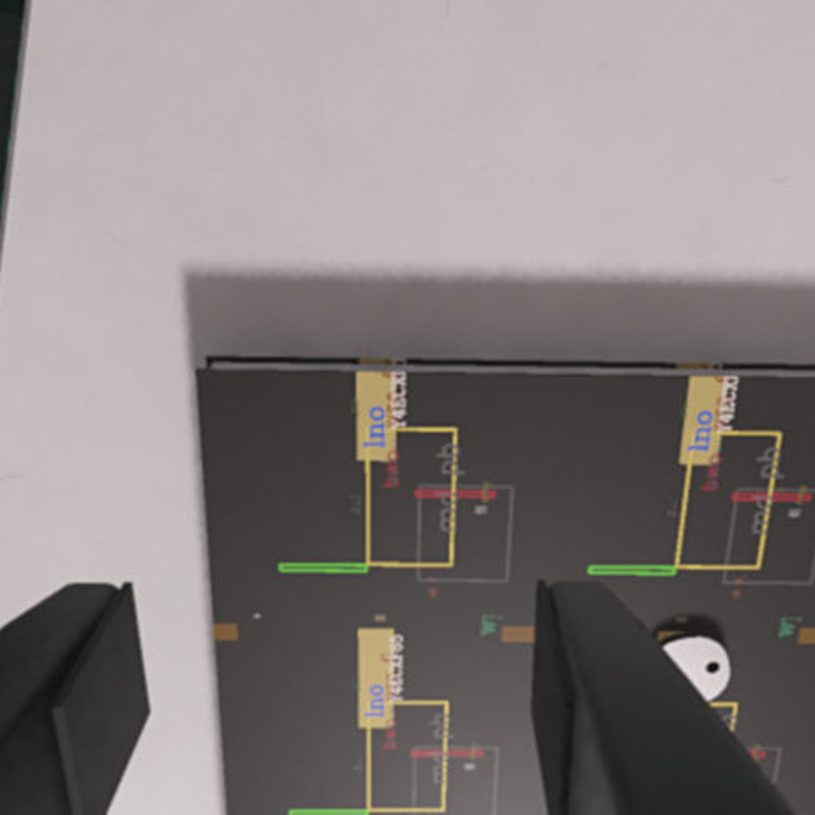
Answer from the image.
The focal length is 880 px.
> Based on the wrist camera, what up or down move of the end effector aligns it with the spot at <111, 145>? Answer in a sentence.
Moving 0.044 m up aligns it.
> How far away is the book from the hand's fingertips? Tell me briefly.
Around 0.147 m to the book.
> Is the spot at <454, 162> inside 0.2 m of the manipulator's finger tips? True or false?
true
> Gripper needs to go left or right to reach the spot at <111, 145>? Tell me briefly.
Going by the photo, left.
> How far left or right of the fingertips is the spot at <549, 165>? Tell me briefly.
Probably 0.039 m right.
